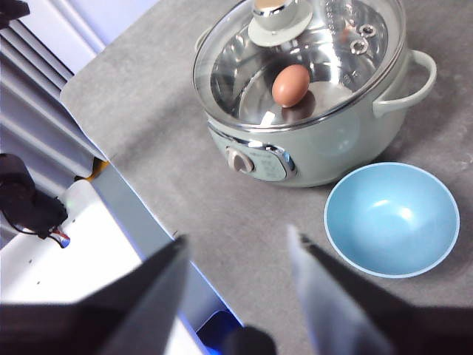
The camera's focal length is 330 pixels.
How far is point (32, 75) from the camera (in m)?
1.310
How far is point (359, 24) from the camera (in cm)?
38.2
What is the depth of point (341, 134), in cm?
33.1
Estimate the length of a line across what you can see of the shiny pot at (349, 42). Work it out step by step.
Actual span ~ 24.2 cm
Opposite edges: (197, 93), (427, 93)
Span in pixels = 427 - 197 = 230 px
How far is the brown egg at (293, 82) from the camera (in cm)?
41.1
